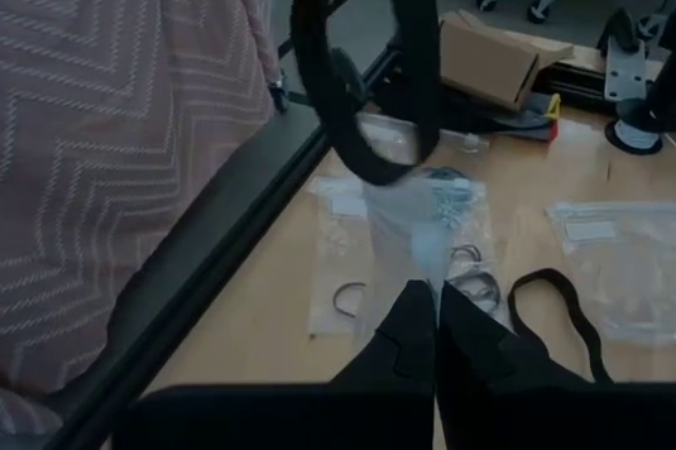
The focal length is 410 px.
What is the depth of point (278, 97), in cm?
162.4
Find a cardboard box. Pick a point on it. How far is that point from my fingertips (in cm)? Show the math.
Where the fingertips would meet: pixel (432, 297), depth ≈ 11.0 cm
Cardboard box: pixel (494, 63), depth ≈ 40.6 cm
Forward = object depth - fingertip depth = 40.6 - 11.0 = 29.6 cm
Right of the fingertips ≈ 9.0 cm
Down from the fingertips ≈ -18.1 cm
Distance = √(forward² + right² + down²) = √(29.6² + 9.0² + (-18.1)²) = 35.8 cm
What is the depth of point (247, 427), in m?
0.036
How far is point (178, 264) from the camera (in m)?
1.154
